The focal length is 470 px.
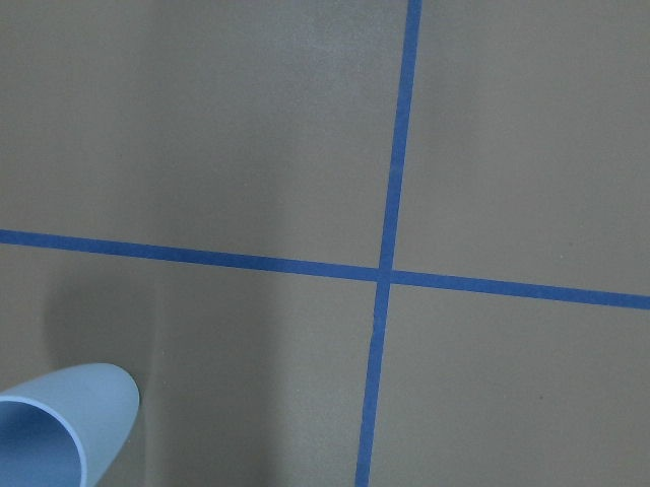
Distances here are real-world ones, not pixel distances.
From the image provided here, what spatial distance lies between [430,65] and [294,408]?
27.1 centimetres

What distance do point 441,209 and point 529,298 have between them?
0.306 ft

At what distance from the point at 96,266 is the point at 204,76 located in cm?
15.9

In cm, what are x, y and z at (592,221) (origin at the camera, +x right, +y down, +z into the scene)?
(19.6, -1.5, 34.4)

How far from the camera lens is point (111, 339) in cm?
34.6

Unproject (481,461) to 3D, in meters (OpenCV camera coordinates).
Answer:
(0.117, 0.165, 0.350)

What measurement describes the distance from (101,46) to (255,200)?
6.19 inches

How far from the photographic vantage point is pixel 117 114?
0.339 m

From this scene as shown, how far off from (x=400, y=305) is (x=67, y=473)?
0.249 metres

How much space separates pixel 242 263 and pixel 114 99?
0.493 ft

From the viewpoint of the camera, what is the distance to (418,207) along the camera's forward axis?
1.125 ft

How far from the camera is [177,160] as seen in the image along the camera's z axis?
341 millimetres

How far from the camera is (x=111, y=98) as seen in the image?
1.111 feet

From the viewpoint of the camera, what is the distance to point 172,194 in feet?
1.120

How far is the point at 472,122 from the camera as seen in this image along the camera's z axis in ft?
1.119

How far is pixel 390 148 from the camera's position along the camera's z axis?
1.121 feet

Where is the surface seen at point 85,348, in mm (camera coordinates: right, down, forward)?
(-177, 79, 346)

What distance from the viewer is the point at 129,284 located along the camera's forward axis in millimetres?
344
